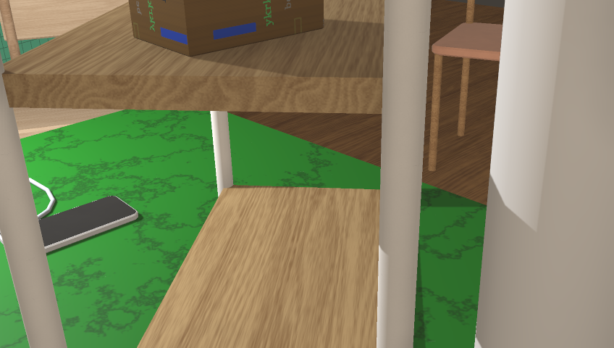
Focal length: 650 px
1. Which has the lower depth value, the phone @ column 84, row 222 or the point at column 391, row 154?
The point at column 391, row 154.
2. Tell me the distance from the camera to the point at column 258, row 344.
55.3 cm.
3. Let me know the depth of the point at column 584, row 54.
21.5 cm.
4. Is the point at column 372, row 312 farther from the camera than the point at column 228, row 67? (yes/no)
Yes.
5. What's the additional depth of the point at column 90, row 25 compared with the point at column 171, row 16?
8.1 cm.
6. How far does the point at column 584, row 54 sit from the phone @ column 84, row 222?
67.3 cm.
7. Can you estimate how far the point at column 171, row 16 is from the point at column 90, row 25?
10.8 cm.
